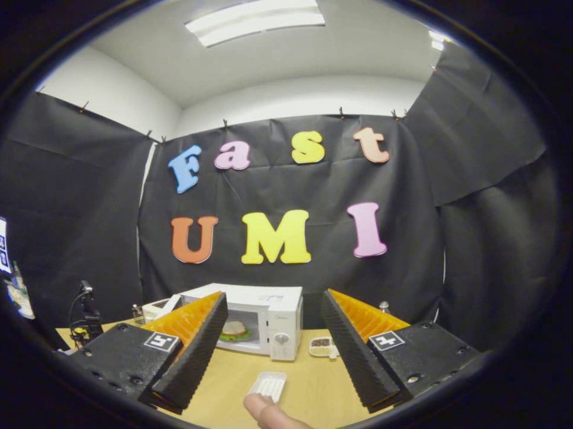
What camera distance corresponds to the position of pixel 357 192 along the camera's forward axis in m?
0.949

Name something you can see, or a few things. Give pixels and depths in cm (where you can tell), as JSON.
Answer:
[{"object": "microwave", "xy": [265, 318], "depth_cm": 49.3}, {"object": "table", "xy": [313, 381]}, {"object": "food", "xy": [234, 330], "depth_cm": 55.3}, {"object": "small white ridged dish", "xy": [268, 384]}]

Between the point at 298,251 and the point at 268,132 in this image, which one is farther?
the point at 268,132

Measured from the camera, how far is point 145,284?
0.866 metres

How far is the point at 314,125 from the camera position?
1.087 metres

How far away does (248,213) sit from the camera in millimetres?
1007

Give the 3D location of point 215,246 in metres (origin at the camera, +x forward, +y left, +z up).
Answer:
(0.962, 0.380, -0.200)

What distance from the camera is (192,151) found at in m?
1.114

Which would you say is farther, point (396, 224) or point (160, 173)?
point (160, 173)

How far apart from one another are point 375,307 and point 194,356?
0.976 m

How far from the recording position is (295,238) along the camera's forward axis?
93.9 cm

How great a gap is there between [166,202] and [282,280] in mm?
893

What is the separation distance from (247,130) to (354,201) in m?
0.859

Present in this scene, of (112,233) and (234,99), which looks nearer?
(112,233)

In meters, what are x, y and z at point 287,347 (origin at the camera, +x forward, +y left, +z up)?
(0.437, -0.015, -0.446)

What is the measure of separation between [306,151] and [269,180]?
29.4cm

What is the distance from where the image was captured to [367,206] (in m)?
0.915

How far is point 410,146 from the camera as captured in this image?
3.125 ft
